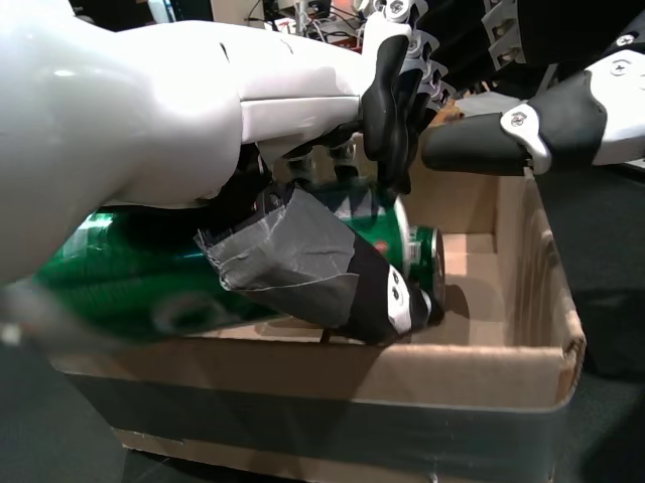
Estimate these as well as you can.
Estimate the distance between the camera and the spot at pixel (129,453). Approximately 0.233 metres
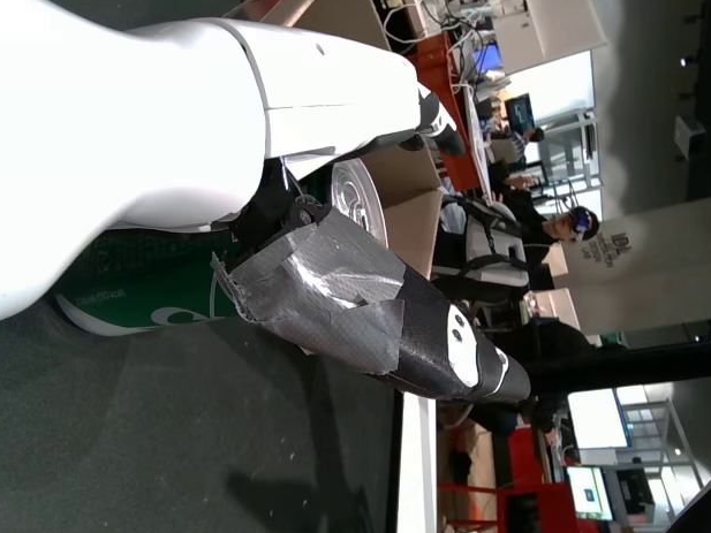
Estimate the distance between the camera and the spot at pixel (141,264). Approximately 0.184 metres
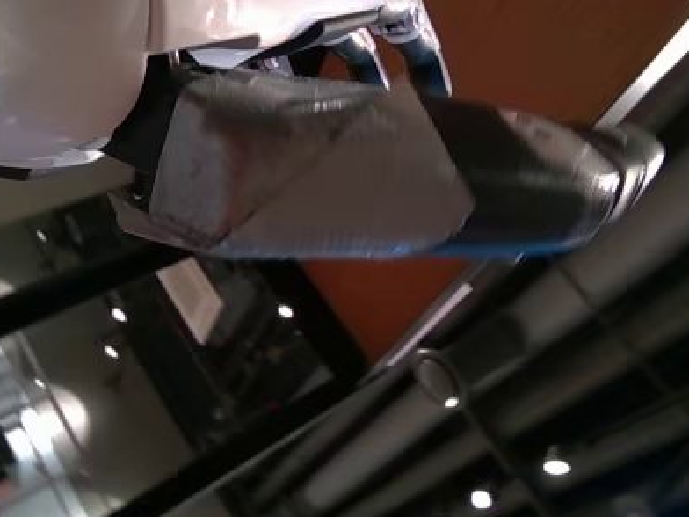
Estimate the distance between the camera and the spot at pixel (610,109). Approximately 0.491 metres
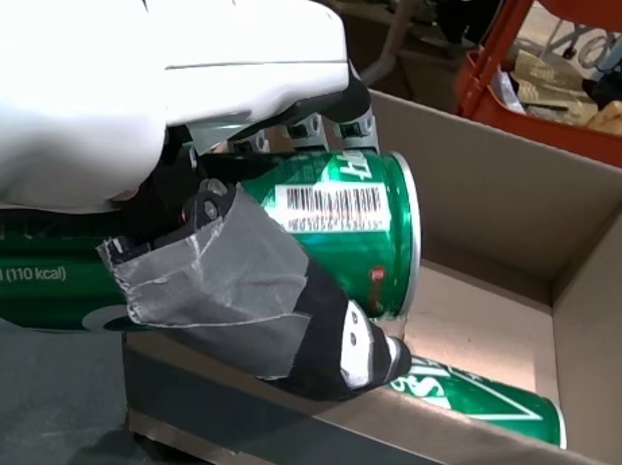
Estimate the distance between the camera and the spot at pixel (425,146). Approximately 0.363 metres
